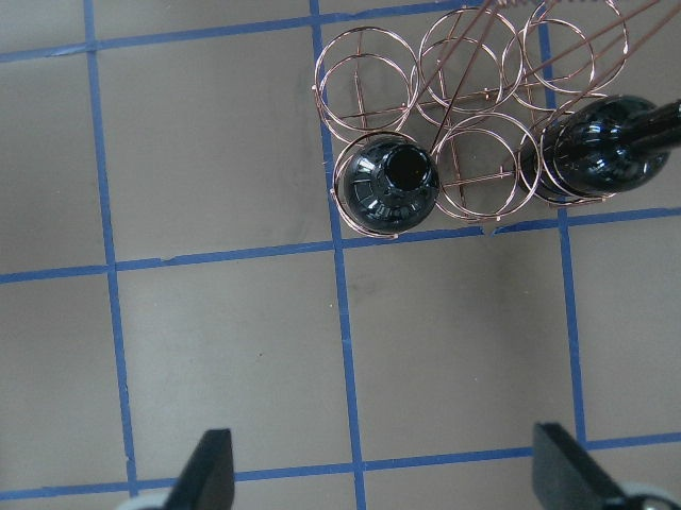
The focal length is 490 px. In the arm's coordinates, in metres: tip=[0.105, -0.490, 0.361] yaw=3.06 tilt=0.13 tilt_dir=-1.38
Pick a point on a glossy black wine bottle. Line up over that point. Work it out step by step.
Glossy black wine bottle: at (391, 183)
Going straight down, the gripper lands at: (368, 320)
Offset right in the picture ≈ 0.011 m
Offset up in the picture ≈ 0.101 m
Picture right, in the arm's axes = (cos(yaw), sin(yaw)) = (cos(3.06), sin(3.06)) = (-0.997, 0.082)
Picture up, in the arm's axes = (-sin(yaw), cos(yaw)) = (-0.082, -0.997)
Move = offset right × picture right + offset up × picture up = 0.011 × (-0.997, 0.082) + 0.101 × (-0.082, -0.997) = (-0.019, -0.100) m
Goal = tip + move = (0.105, -0.490) + (-0.019, -0.100) = (0.086, -0.590) m
Distance to move = √((-0.019)² + (-0.100)²) = 0.102 m
Lined up to begin with (within 0.02 m)? 0.102 ≥ 0.02, so no
